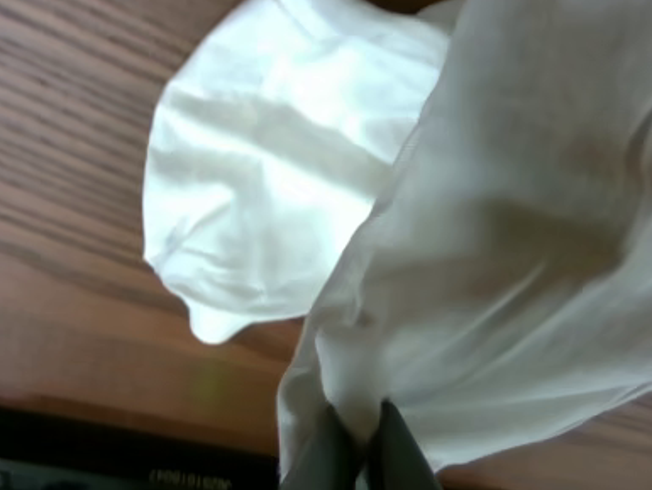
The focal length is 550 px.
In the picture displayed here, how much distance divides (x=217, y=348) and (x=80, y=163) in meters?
0.107

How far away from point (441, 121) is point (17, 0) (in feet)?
0.410

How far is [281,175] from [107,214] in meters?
0.071

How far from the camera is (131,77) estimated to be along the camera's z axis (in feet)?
0.554

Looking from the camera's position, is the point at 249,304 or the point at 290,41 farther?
the point at 249,304

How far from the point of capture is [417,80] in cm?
16.1

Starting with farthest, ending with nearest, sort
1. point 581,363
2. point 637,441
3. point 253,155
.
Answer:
point 637,441 → point 581,363 → point 253,155

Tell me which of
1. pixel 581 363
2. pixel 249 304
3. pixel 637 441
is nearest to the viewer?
pixel 249 304

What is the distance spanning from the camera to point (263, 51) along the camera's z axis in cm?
15.6

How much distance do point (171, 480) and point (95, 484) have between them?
0.126 feet

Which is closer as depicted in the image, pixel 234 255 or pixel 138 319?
pixel 234 255

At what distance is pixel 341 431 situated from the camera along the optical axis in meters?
0.082

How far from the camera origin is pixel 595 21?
15.6cm

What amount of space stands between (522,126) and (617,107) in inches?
1.25

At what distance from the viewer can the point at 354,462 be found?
79 mm

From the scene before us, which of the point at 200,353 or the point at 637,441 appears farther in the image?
the point at 637,441

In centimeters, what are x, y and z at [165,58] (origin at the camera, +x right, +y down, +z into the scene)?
(-4.7, -5.5, 16.4)

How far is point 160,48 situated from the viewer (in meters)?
0.162

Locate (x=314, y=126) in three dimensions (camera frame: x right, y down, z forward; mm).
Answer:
(-3, -37, 173)

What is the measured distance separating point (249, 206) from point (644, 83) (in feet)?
0.438

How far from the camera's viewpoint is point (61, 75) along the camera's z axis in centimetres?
16.9

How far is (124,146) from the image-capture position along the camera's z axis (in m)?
0.186

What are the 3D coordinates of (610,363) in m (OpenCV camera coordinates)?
(0.126, 0.052, 0.234)
